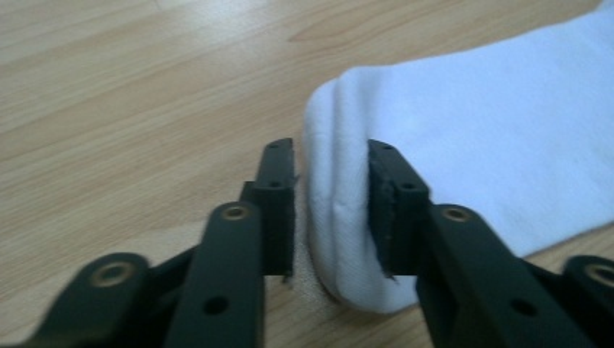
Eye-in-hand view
Q: How far back from the lens is the sock at (491,131)?
A: 12.0 cm
Q: How far is the spot at (102,219) from where the picture was taken?
A: 10.9 cm
Q: How much extra distance from the camera does the spot at (196,52) have compared with the spot at (543,219)?
A: 3.5 cm
Q: Estimate depth: the spot at (268,106).
A: 13.0 cm
Q: Estimate how far from the lens the spot at (333,213) is.
A: 8.4 cm
